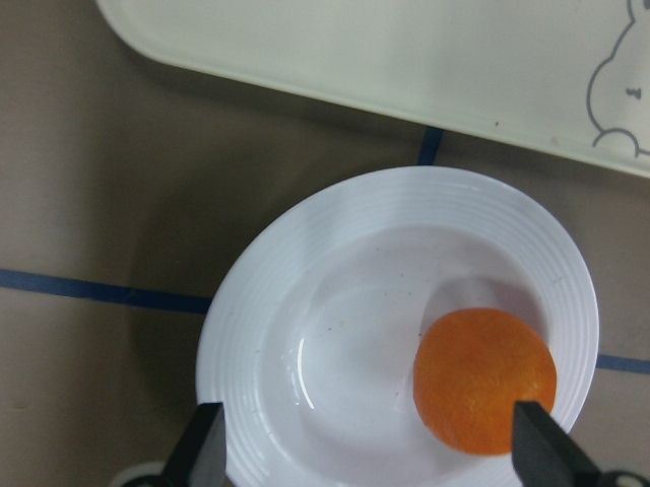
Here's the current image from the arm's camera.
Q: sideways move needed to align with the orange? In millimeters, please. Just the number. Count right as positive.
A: +59
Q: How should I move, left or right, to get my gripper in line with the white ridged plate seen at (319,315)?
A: left
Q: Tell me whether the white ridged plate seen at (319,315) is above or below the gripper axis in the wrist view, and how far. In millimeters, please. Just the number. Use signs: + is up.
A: +9
